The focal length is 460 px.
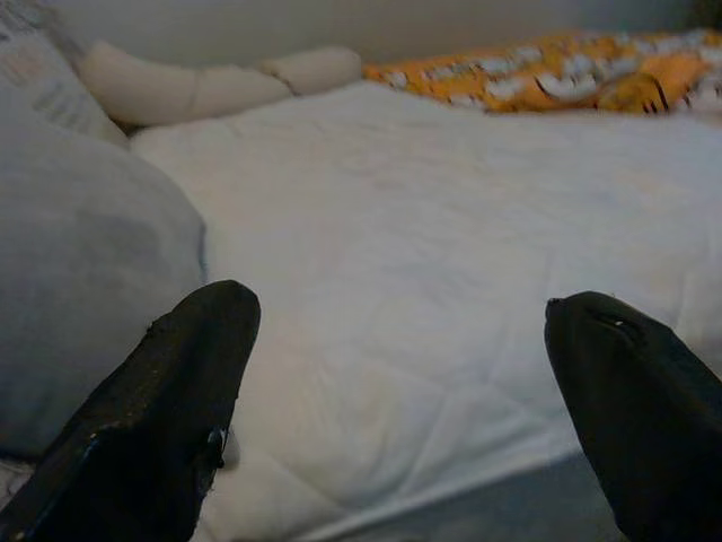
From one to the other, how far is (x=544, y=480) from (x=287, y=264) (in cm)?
35.2

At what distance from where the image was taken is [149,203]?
0.479m

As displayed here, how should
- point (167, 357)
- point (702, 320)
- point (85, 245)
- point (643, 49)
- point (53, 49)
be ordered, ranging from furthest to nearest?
point (643, 49) > point (53, 49) > point (702, 320) > point (85, 245) > point (167, 357)

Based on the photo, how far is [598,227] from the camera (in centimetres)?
56.3

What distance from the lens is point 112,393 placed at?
6.3cm

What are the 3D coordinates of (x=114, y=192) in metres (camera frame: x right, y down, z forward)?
(-0.237, -0.076, 0.439)

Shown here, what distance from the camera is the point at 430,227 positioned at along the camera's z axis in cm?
60.6

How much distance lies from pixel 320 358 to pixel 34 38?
2.931ft

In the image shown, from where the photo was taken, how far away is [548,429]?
394mm

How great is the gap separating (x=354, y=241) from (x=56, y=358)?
14.55 inches

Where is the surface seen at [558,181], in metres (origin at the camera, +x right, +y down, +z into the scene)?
(0.285, -0.134, 0.675)

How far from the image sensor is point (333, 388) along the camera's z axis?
0.406m

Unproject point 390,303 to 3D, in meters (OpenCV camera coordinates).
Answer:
(0.028, 0.032, 0.482)

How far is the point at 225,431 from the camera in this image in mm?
84

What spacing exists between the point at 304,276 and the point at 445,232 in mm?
189

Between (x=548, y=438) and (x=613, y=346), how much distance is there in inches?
14.09

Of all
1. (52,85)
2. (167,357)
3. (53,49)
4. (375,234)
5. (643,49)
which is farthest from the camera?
(643,49)

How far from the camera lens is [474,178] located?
0.720 meters

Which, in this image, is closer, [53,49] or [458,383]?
[458,383]

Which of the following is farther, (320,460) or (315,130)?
(315,130)

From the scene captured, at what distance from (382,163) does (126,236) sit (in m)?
0.517

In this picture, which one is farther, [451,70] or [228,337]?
[451,70]

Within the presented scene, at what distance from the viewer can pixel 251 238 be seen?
631 millimetres
